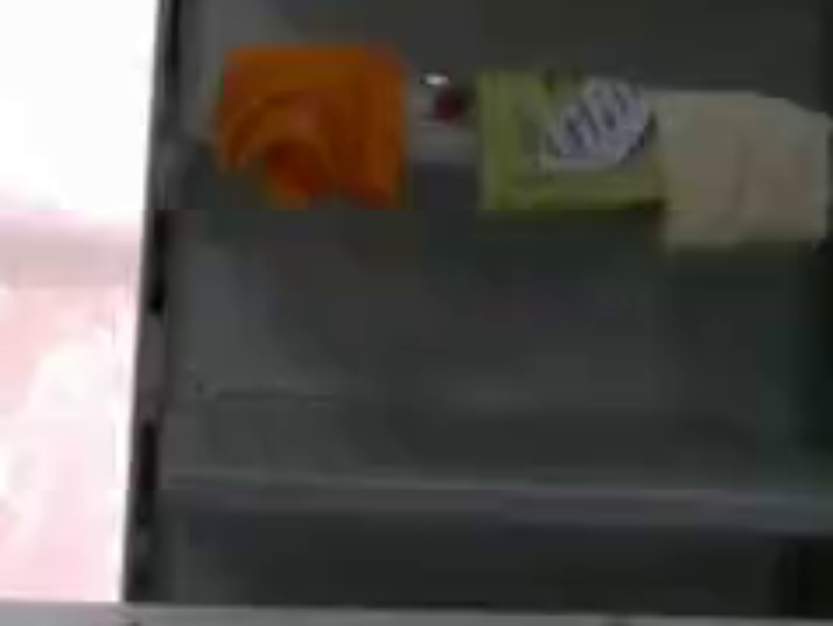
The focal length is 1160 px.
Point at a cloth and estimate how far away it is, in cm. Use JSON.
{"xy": [313, 110], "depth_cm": 110.8}
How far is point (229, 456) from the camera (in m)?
1.244
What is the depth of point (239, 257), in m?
1.505
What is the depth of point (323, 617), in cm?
62.9
